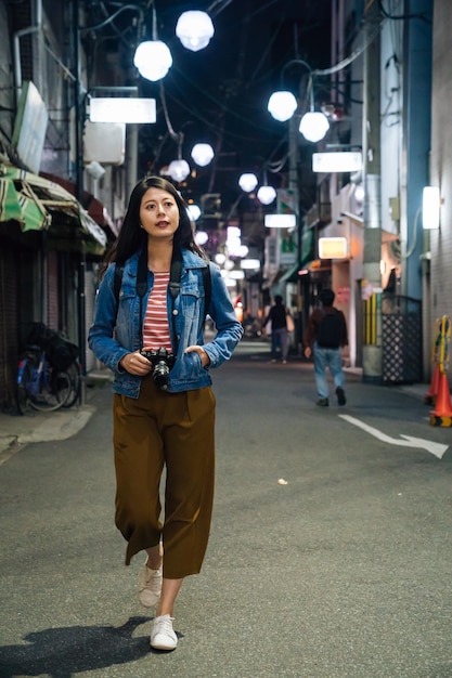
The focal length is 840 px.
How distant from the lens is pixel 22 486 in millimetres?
7605

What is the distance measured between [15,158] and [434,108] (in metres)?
10.6

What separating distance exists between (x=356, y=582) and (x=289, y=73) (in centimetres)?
3969

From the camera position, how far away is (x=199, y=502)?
384 cm

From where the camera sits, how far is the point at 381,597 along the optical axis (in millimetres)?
4414

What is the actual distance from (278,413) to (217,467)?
4.93 meters

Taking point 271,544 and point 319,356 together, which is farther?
point 319,356

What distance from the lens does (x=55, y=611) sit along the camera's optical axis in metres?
4.23

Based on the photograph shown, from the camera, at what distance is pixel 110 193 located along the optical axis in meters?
29.6

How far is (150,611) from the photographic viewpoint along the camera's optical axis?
4246mm

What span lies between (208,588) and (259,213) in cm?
6653

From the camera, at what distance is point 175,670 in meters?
3.45

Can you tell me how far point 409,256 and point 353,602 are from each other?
17351mm

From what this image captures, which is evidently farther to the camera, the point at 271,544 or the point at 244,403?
the point at 244,403

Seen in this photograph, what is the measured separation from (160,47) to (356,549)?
1126cm

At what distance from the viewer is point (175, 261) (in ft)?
12.7

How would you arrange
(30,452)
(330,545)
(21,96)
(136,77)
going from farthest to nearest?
(136,77), (21,96), (30,452), (330,545)

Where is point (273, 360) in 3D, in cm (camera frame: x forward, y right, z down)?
(2930, 167, 74)

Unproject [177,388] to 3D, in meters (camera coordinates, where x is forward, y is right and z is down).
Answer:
(3.71, -0.22, 0.22)

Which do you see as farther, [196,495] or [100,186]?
[100,186]

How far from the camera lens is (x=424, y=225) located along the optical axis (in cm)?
1870

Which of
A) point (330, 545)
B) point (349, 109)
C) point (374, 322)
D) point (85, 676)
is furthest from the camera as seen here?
point (349, 109)

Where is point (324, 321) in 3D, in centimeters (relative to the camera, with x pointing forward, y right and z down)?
(1420, 168, -30)
